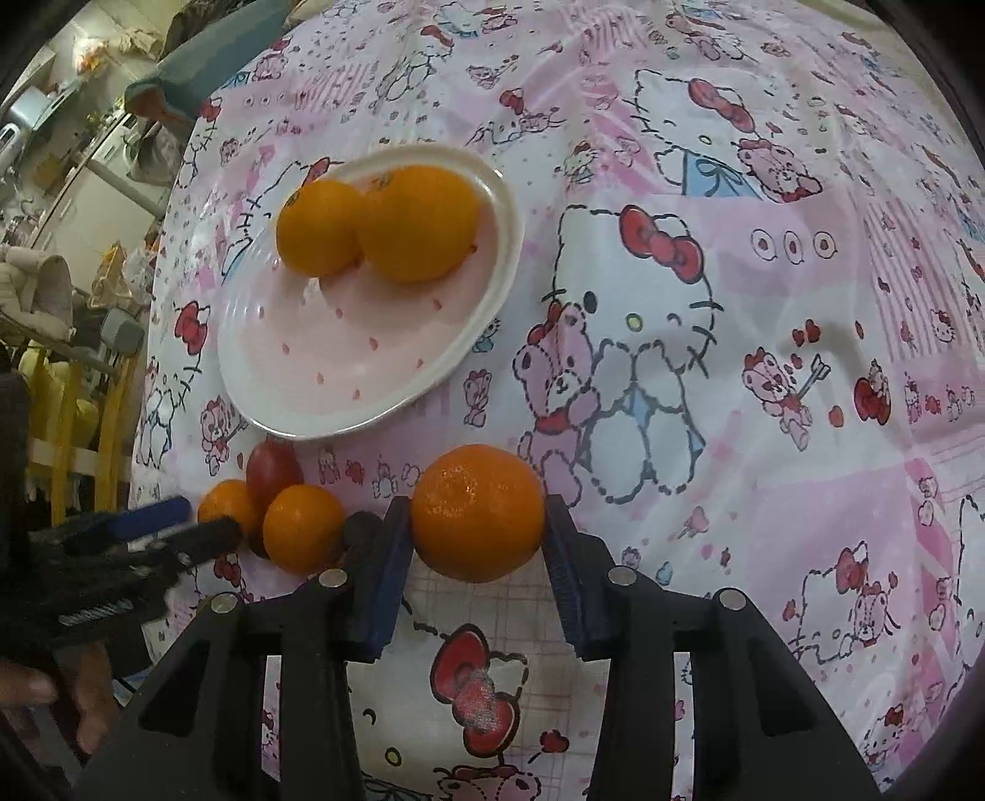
Give your best guess for how wide the mandarin at pixel (477, 504) is.
Answer:
3.8 centimetres
distance from camera to the plate at pixel (316, 357)?
Answer:
20.6 centimetres
What depth would a depth sensor at the camera report for the pink Hello Kitty cloth at pixel (733, 349)?
Answer:
14.0 centimetres
